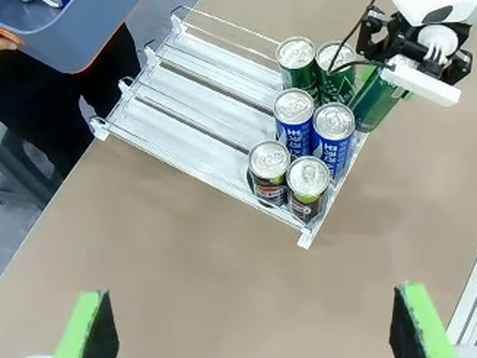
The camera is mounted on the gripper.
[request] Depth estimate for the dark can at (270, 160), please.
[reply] 63.7 centimeters
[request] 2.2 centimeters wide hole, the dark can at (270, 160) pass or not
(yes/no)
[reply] No
